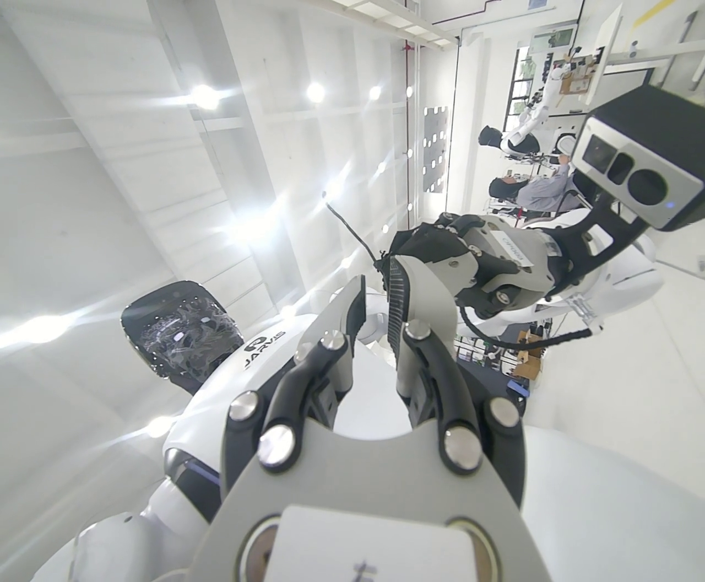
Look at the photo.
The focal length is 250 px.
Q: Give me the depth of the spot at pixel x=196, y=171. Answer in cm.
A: 403.1 cm
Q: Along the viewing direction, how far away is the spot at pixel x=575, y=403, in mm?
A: 2329 mm
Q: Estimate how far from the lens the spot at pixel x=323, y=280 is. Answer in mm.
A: 6006 mm
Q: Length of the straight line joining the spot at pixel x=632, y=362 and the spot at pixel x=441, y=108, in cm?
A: 643.3 cm
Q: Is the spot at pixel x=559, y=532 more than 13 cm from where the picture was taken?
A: yes
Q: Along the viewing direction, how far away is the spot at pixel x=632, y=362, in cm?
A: 171.2 cm
